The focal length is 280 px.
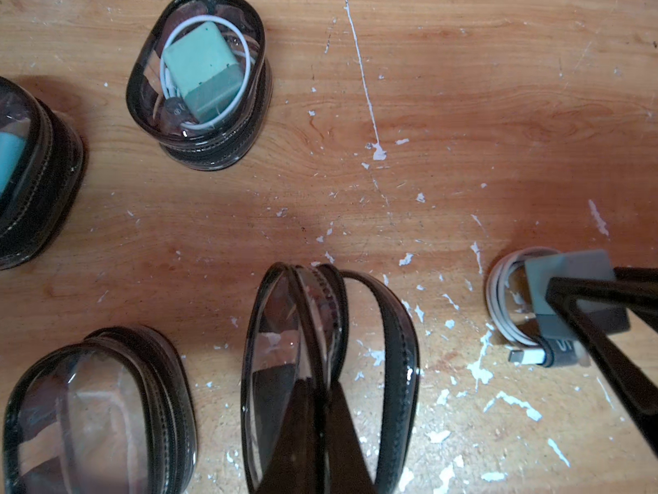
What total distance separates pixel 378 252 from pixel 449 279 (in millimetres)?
53

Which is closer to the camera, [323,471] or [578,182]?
[323,471]

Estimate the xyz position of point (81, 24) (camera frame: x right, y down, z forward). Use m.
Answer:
(-0.188, -0.157, 0.201)

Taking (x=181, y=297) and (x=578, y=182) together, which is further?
(x=578, y=182)

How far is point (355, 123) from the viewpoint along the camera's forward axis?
0.208 meters

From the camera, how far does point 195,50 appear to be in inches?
6.71

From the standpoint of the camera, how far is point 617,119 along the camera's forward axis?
0.228m

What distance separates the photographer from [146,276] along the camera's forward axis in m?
0.179

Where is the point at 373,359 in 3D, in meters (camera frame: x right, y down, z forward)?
(0.029, 0.069, 0.184)

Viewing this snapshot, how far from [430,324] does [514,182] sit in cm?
12.1

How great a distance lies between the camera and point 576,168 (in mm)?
218

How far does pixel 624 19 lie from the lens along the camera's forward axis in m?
0.245

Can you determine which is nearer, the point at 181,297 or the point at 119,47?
the point at 181,297

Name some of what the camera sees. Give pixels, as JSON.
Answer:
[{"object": "open black-rimmed case", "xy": [395, 341]}]

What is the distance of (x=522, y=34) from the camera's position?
0.233 metres

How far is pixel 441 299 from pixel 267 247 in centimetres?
12.4

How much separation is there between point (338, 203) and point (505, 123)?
148 mm

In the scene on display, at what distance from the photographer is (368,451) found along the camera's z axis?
0.574 feet
